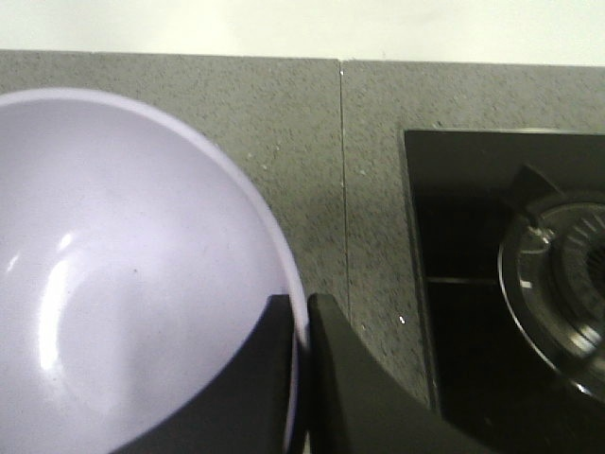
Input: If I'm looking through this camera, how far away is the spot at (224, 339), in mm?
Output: 146 millimetres
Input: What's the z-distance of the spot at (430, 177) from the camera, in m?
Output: 0.424 metres
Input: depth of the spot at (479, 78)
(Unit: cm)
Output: 49.7 centimetres
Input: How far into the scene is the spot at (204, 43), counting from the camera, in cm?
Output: 50.8 centimetres
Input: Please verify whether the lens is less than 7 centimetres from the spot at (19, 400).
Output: no
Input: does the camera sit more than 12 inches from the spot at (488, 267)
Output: yes
